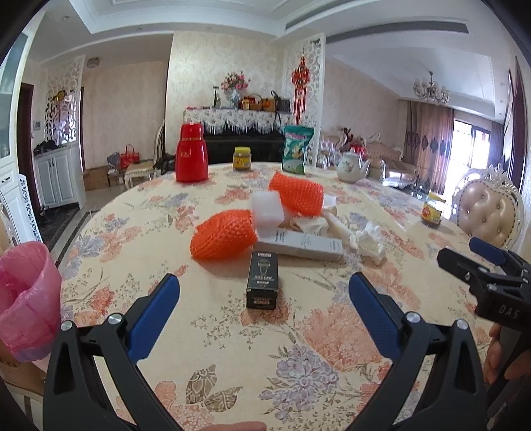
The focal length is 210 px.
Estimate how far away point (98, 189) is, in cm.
289.5
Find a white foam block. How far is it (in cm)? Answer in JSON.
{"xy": [267, 209], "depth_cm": 35.4}
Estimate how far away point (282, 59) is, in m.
2.59
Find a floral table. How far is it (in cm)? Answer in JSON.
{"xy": [232, 348], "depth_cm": 19.0}
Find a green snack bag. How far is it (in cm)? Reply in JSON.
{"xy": [296, 154], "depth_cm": 93.2}
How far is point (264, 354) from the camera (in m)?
0.19
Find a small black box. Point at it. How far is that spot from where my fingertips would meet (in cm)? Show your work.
Where the fingertips would meet: pixel (264, 271), depth ≈ 13.1 cm
Small black box: pixel (262, 280), depth ≈ 24.3 cm
Ahead = object depth - fingertip depth = 24.3 - 13.1 = 11.2 cm
Right of the fingertips ≈ -0.3 cm
Down from the fingertips ≈ 4.2 cm
Total distance = √(ahead² + right² + down²) = √(11.2² + (-0.3)² + 4.2²) = 12.0 cm
